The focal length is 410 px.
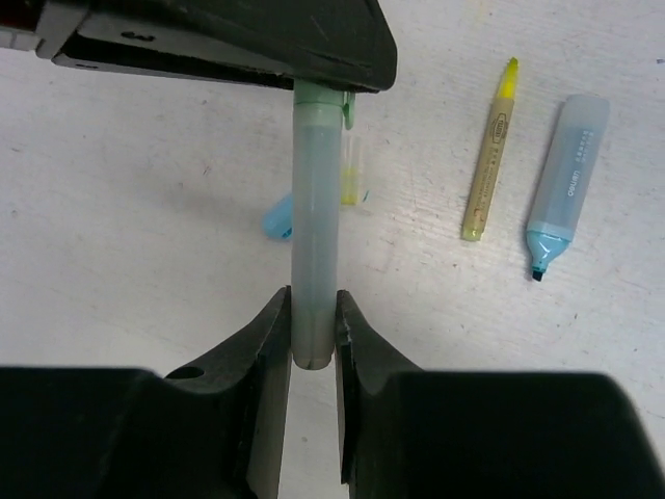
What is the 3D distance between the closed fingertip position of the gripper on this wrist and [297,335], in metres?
0.029

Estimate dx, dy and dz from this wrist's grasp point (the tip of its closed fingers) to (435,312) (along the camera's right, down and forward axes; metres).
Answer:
(0.066, 0.016, 0.086)

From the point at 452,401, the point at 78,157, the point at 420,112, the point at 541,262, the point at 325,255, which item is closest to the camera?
the point at 452,401

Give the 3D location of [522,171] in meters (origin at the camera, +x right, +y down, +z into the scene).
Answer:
(0.108, -0.048, 0.230)

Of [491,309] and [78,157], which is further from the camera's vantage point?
[78,157]

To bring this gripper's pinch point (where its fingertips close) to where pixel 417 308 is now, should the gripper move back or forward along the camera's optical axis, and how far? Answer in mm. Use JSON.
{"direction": "forward", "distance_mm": 87}

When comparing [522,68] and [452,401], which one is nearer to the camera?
[452,401]

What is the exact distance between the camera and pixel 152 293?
10.32 inches

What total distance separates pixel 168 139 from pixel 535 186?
0.744 ft

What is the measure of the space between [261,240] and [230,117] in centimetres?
8.1

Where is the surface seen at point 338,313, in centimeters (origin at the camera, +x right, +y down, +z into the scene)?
(0.2, 1.7, 12.3)

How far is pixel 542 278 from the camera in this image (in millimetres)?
227

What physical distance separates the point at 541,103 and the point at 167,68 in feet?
0.687

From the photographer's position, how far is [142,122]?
266 mm

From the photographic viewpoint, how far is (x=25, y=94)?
280 millimetres

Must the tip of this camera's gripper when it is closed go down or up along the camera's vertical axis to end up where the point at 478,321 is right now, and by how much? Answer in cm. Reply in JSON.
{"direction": "down", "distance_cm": 2.1}

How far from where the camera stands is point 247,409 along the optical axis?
0.205ft

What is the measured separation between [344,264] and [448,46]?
143mm

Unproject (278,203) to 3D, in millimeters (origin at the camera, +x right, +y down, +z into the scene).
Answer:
(-31, -30, 235)

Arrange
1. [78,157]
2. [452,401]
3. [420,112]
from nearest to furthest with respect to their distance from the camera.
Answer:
[452,401] → [420,112] → [78,157]

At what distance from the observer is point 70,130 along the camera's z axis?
0.274 metres

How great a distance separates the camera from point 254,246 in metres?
0.253

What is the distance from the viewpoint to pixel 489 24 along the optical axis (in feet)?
0.772

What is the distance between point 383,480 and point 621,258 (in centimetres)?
23.8

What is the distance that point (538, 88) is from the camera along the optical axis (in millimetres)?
230

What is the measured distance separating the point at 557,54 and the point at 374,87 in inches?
7.08

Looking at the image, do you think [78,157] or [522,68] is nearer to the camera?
[522,68]
